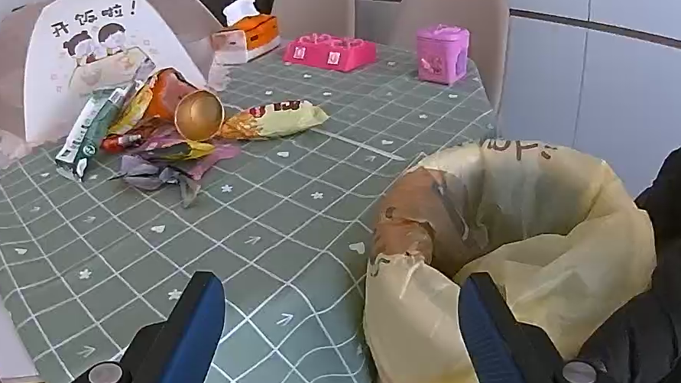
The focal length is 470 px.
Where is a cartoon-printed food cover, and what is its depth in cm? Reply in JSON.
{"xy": [60, 49], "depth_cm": 73.7}
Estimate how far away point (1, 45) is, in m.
0.796
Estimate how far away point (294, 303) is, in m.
0.391
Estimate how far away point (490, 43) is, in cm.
121.9
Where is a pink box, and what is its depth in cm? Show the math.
Position in the image: (311, 49)
Endpoints: (287, 45), (375, 58)
Span in pixels = sqrt((375 - 287)^2 + (58 - 45)^2) = 89 px
Physical span: about 18.9 cm
Depth = focal length * physical span / span in pixels = 470 * 18.9 / 89 = 99.8 cm
